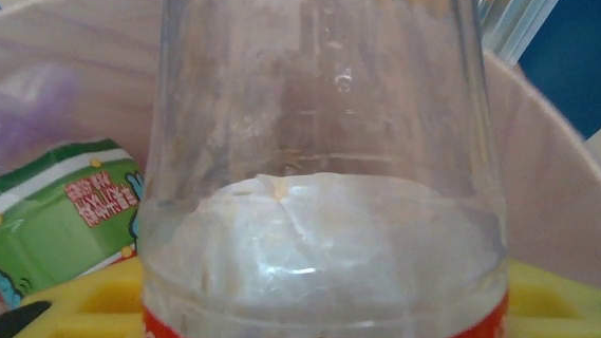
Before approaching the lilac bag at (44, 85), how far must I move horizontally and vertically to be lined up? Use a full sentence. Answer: The offset is 12.2 centimeters to the left and 0.2 centimeters up.
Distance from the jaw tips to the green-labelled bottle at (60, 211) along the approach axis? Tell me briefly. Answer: It's 4.2 centimeters.
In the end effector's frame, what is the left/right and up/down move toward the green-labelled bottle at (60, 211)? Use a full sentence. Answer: Move the gripper 9.3 centimeters to the left and 2.3 centimeters down.
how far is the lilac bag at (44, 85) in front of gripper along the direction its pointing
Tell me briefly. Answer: About 9.4 centimeters along the axis.
